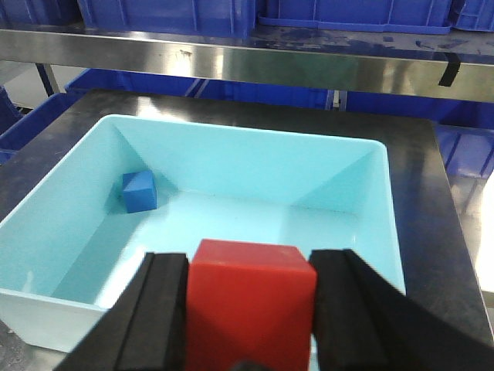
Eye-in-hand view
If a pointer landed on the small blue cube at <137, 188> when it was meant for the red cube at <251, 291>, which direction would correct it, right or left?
right
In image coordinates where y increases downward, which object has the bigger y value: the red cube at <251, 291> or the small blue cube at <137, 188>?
the red cube
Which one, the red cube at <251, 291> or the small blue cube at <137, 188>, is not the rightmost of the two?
the small blue cube
